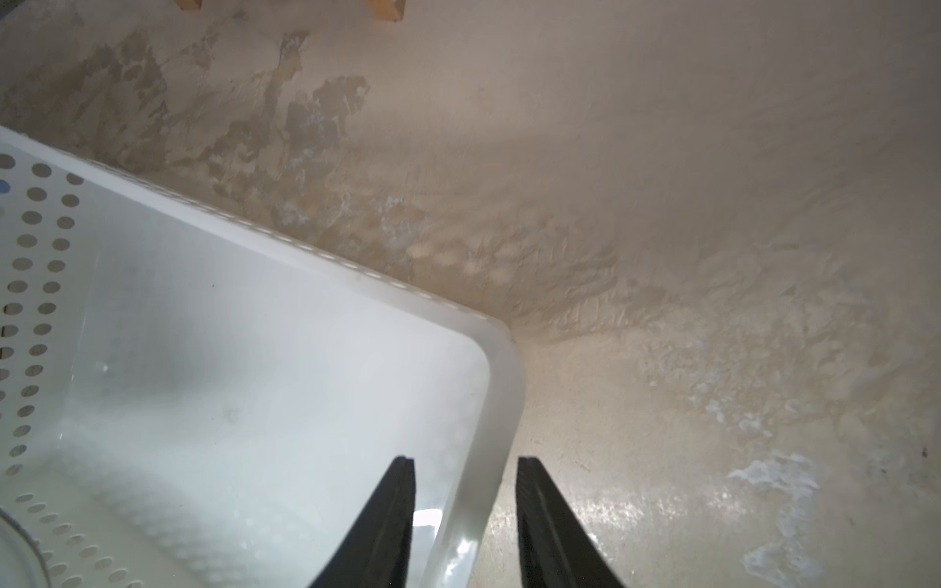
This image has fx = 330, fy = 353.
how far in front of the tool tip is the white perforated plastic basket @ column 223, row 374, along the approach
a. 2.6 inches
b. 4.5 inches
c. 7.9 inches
b
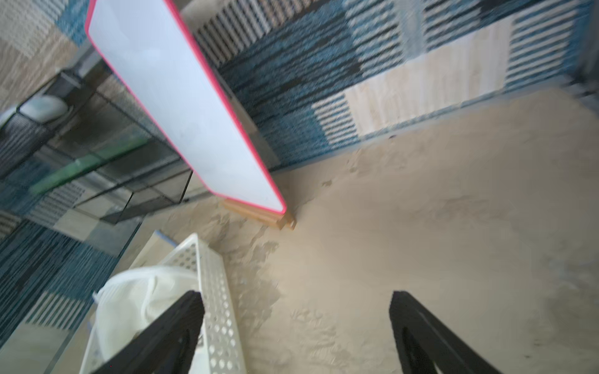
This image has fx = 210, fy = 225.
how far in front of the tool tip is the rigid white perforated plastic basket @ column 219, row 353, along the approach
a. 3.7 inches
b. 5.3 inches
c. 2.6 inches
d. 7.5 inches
a
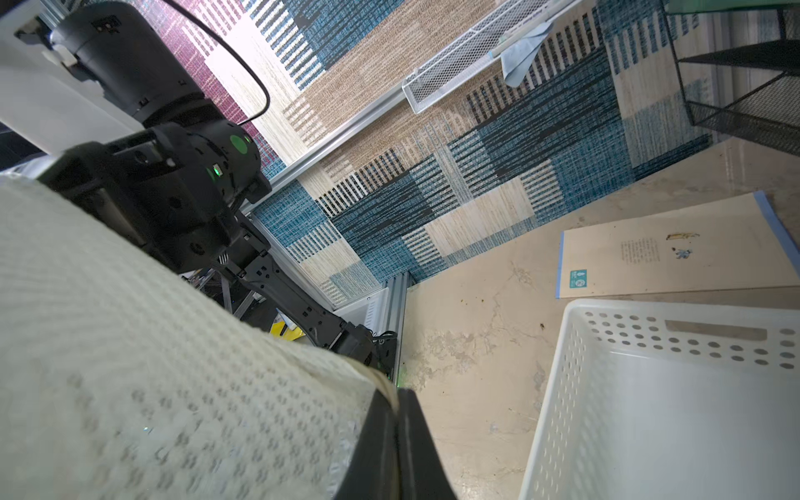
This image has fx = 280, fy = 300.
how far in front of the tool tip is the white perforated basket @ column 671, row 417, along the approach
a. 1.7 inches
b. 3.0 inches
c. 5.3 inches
c
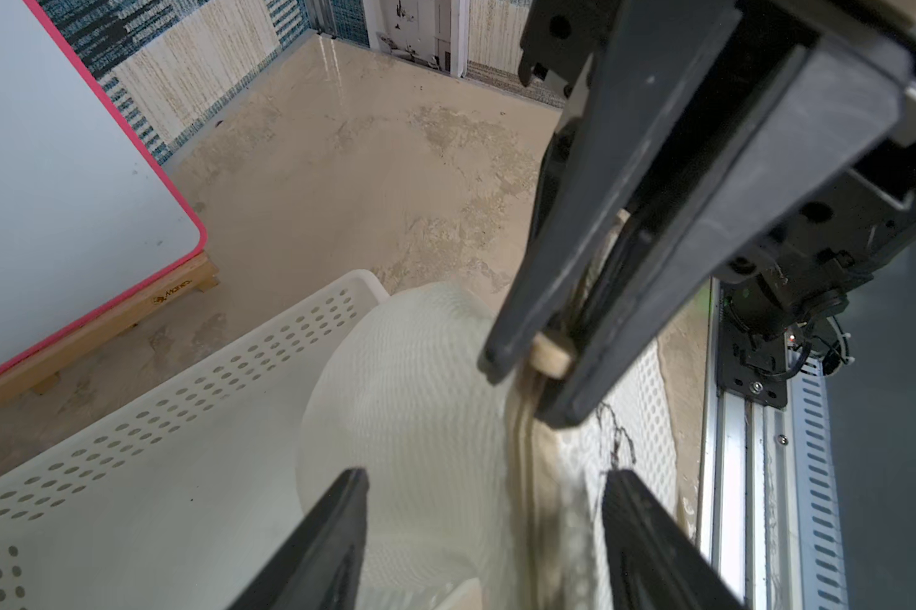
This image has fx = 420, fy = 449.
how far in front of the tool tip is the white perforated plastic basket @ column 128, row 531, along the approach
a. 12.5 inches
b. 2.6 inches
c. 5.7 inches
c
